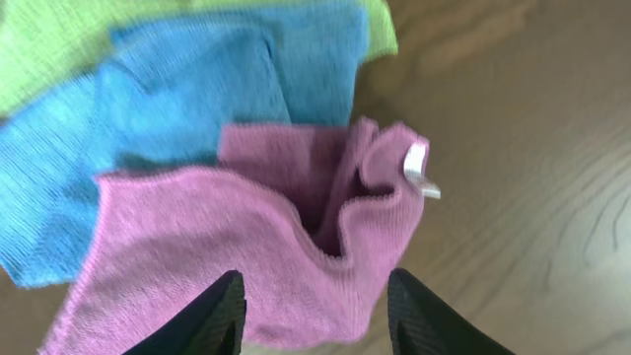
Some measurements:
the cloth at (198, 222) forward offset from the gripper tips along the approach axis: 8.4cm
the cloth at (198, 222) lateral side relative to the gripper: left
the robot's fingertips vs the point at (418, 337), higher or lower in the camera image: higher
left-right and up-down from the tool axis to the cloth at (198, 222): 6.6cm to the left, 2.9cm down
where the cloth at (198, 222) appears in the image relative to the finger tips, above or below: above
